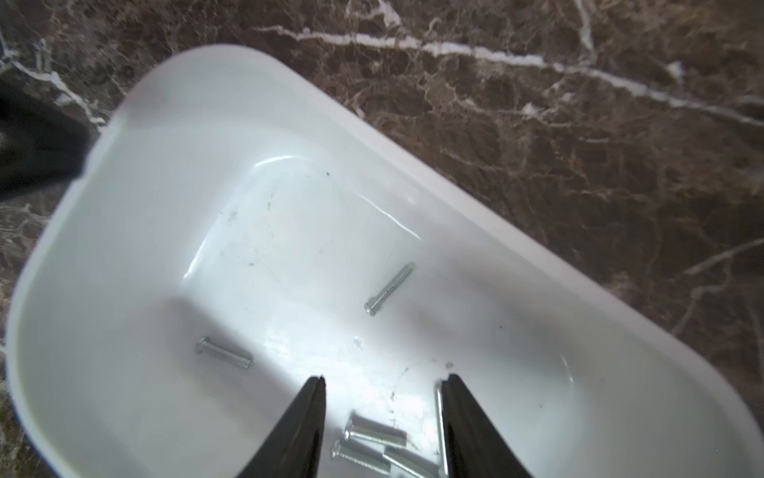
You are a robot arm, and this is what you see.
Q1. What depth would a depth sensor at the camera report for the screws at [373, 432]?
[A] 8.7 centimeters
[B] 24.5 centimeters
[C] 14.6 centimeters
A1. C

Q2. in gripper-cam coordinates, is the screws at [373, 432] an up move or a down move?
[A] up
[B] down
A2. B

